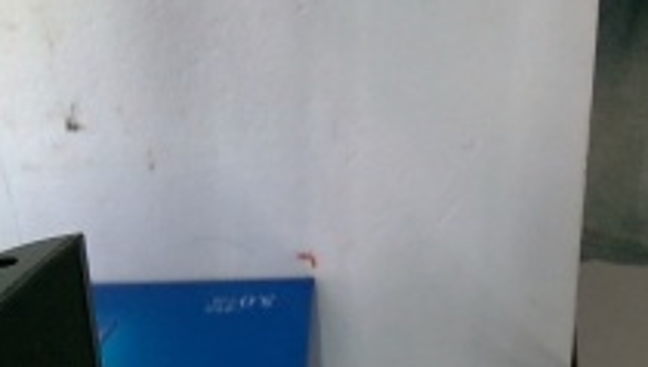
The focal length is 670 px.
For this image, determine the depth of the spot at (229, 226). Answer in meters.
Estimated at 0.355 m.
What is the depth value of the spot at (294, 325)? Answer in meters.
Depth: 0.308 m.
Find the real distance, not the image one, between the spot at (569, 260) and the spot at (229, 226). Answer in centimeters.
Best guess: 18.3 cm.
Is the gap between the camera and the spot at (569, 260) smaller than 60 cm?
Yes
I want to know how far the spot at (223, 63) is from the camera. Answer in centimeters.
33.2 cm from the camera.
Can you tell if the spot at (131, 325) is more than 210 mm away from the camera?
Yes
